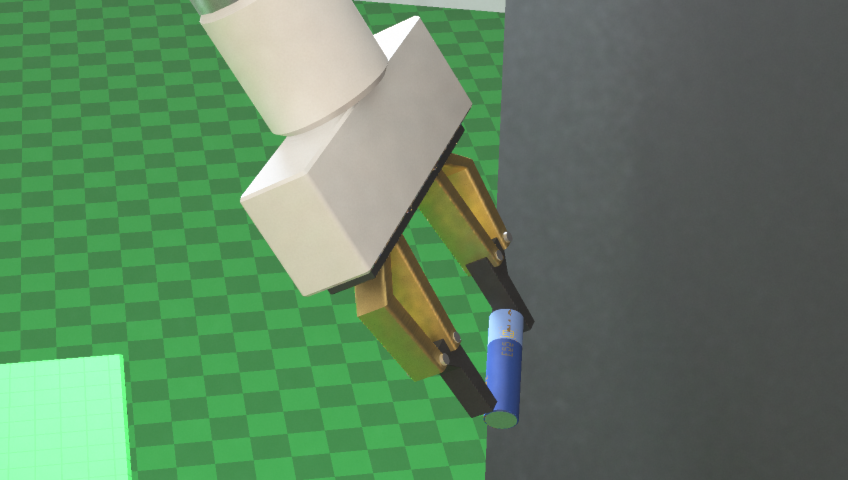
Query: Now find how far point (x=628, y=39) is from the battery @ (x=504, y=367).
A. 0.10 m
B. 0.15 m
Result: B.
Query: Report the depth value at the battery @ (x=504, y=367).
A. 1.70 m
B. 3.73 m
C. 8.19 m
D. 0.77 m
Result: D.
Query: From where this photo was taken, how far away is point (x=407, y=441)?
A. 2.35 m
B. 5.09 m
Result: A.
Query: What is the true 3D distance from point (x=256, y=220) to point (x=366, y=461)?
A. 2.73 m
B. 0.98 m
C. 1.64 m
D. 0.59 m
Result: C.
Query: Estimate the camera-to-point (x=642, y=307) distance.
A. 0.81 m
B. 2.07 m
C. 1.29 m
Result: A.
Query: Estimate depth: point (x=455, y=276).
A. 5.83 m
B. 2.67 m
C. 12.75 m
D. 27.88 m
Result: B.
